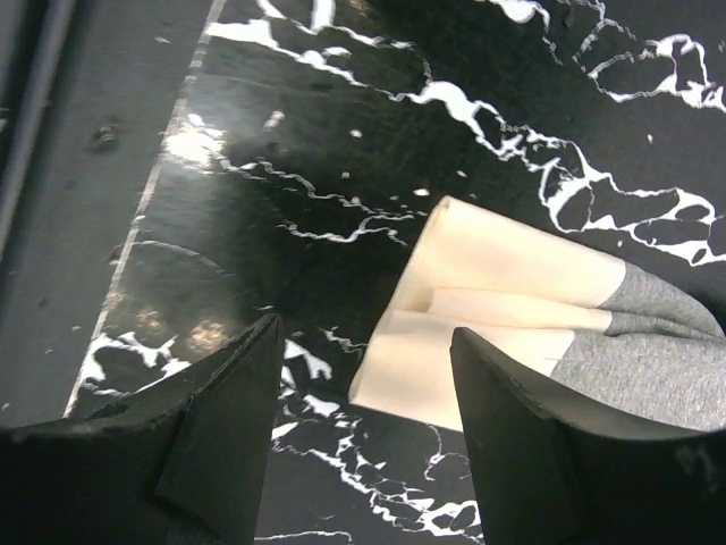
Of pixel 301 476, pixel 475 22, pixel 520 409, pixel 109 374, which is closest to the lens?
pixel 520 409

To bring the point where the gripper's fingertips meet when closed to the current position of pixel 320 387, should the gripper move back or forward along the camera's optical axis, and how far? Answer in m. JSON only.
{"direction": "forward", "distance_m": 0.028}

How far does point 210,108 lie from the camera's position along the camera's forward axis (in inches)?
5.33

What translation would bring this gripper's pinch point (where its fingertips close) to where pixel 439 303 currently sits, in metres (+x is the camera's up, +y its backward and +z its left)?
(0.010, -0.013, -0.028)

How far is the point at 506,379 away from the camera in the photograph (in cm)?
9.4

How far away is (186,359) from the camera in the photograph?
0.16 metres

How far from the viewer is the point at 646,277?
0.17 m

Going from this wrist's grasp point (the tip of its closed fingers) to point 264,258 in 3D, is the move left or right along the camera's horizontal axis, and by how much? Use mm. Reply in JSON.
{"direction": "left", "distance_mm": 34}

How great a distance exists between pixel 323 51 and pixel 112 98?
0.212 ft

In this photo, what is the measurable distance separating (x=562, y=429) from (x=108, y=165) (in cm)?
14.4

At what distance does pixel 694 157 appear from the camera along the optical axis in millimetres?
163

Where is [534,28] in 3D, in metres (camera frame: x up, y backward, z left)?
(0.079, -0.140, -0.053)

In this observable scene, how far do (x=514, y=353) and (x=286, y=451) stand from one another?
0.333 ft

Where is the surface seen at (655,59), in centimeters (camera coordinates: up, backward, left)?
(7.4, -14.9, -9.7)

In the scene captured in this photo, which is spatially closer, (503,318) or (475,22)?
(475,22)

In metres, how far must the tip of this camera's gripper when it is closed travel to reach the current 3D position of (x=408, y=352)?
0.03

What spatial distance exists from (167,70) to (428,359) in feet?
0.42

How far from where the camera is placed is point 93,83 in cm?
13.0

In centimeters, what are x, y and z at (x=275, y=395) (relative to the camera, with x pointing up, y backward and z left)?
(-3.7, -14.0, 2.9)

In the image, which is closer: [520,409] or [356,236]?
[520,409]

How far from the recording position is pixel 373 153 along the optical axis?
0.482ft

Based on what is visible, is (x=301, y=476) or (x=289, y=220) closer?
(x=289, y=220)

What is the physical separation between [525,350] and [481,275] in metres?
0.04

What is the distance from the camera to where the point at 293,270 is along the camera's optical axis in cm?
15.8

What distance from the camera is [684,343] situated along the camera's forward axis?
176 millimetres

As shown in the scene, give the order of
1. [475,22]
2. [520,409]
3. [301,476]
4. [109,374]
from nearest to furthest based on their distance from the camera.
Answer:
[520,409] < [475,22] < [109,374] < [301,476]

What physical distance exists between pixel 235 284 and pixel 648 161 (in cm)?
15.6
